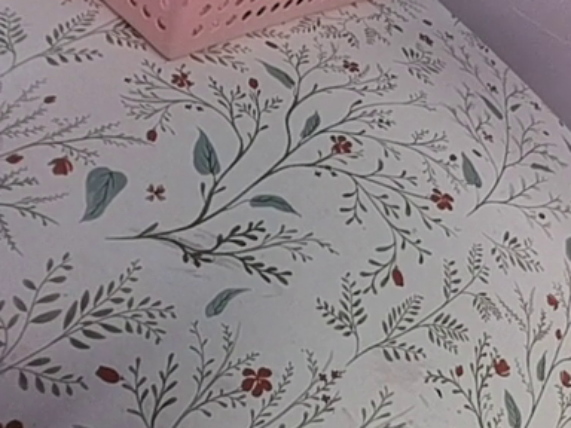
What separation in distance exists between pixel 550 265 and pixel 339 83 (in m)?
0.200

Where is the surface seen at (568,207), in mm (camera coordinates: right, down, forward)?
(238, -8, 382)

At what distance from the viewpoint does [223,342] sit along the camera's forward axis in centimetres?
21.2

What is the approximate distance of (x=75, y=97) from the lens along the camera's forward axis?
0.850 feet

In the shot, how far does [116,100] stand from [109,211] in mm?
75

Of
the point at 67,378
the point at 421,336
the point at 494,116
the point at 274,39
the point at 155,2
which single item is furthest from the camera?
the point at 494,116

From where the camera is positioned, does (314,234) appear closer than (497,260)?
Yes

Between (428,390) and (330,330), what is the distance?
59 mm

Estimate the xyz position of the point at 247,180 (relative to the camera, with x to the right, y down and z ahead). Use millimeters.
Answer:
(-20, -18, 269)

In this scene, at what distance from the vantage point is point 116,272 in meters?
0.212

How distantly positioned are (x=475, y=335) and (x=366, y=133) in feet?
0.485

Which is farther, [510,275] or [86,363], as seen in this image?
[510,275]

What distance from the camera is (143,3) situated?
283mm

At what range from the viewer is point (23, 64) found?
259 mm

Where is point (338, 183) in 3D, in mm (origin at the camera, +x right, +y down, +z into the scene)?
(30, -18, 292)

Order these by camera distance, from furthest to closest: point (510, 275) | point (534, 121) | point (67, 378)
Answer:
point (534, 121) > point (510, 275) > point (67, 378)

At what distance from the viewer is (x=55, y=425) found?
166 millimetres

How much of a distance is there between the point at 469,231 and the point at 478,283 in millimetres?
39

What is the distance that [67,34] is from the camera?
284 millimetres

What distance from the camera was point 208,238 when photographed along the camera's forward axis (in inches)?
9.41

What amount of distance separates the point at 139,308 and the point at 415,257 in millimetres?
156

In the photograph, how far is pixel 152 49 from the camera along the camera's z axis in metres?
0.302
